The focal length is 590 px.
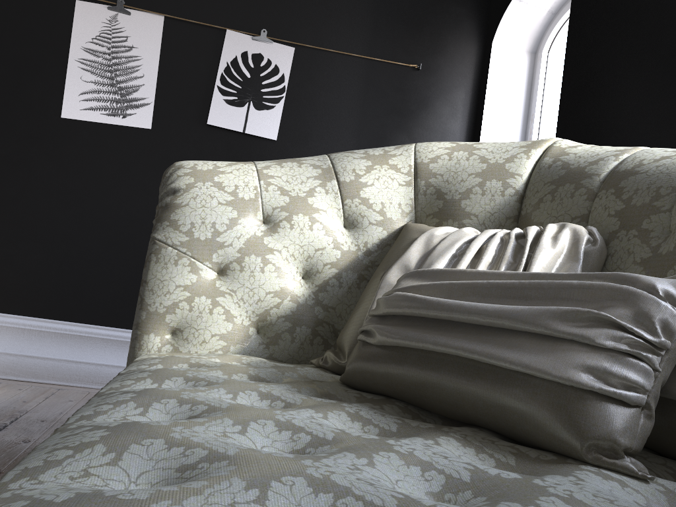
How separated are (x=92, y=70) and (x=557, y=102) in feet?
8.71

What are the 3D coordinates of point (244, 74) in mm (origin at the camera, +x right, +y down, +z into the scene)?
(-538, -1097, 3374)

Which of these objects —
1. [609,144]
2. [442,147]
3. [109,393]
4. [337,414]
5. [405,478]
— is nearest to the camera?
[405,478]

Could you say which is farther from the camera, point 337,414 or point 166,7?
point 166,7

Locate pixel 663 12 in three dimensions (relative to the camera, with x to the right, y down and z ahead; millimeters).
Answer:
(1229, -954, 2213)

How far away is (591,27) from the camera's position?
2654mm

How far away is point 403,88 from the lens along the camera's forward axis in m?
3.61

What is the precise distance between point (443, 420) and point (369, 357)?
0.52 ft

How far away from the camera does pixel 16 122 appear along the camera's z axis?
310 centimetres

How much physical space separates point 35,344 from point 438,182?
246 cm

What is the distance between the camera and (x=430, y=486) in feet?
1.66

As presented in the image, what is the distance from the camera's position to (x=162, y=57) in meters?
3.29

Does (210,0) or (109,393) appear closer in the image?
(109,393)

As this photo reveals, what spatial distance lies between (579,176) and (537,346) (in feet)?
2.61

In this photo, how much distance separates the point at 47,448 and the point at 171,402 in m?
0.20

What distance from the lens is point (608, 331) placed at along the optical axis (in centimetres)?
67

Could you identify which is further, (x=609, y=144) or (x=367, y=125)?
(x=367, y=125)

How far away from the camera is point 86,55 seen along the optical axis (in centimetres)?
319

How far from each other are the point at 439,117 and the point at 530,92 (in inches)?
24.2

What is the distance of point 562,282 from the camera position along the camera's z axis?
29.8 inches

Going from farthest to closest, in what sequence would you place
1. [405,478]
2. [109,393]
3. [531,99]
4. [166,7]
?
[531,99]
[166,7]
[109,393]
[405,478]

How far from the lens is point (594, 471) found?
0.59 m

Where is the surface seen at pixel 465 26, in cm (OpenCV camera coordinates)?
(81, -152, 373)
